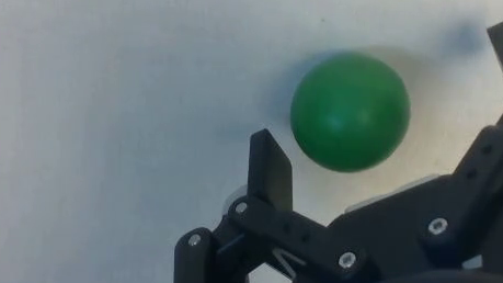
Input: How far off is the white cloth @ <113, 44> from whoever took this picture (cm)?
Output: about 25.7 centimeters
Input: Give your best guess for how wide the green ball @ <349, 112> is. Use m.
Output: about 0.043 meters
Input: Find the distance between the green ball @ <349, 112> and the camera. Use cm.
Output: about 22.6 centimeters
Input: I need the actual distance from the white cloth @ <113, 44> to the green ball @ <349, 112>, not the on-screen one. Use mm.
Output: about 98 millimeters
